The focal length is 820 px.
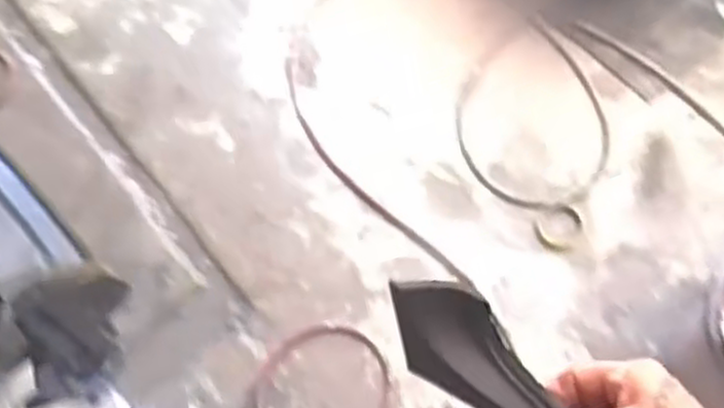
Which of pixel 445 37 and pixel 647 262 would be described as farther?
pixel 445 37

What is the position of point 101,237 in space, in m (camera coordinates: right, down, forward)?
(-0.455, 0.060, 1.444)

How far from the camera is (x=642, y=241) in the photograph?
56.60 inches

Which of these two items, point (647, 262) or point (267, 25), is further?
point (267, 25)

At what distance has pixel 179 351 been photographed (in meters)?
1.40

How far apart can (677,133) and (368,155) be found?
1.859ft

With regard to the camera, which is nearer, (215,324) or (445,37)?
(215,324)

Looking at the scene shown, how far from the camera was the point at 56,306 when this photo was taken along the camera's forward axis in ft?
2.47

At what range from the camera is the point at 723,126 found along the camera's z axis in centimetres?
148.8

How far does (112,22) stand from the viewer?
5.169ft

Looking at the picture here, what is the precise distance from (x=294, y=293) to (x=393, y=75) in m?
0.47

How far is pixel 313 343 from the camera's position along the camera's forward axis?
1.41m

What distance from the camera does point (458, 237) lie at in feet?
4.80

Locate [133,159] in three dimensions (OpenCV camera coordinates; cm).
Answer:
(-41.5, -8.0, 150.4)

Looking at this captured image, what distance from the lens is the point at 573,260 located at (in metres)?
1.42

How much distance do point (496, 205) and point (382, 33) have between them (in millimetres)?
413

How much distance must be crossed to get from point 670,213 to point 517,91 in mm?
361

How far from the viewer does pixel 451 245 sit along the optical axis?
57.33 inches

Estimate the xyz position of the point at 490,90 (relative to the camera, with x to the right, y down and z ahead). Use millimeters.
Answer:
(246, -216, 1572)

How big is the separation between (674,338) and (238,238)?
77.3 cm

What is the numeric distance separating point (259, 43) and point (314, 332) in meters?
0.57
